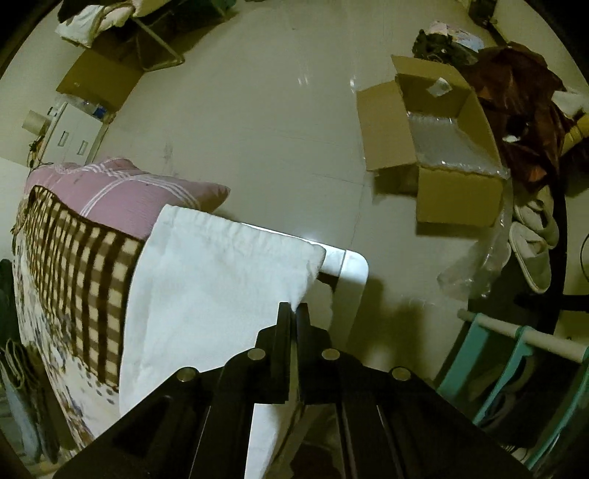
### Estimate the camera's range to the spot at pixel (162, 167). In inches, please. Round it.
The spot at pixel (162, 167) sits about 31in away.

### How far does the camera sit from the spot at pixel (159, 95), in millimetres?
It's 904mm away.

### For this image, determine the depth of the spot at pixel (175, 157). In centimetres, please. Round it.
Around 77cm.

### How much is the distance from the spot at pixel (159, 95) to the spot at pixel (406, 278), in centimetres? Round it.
Close to 147cm.

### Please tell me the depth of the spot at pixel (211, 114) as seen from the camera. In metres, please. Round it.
It's roughly 0.75m from the lens.

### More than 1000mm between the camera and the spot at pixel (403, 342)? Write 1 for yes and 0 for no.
0

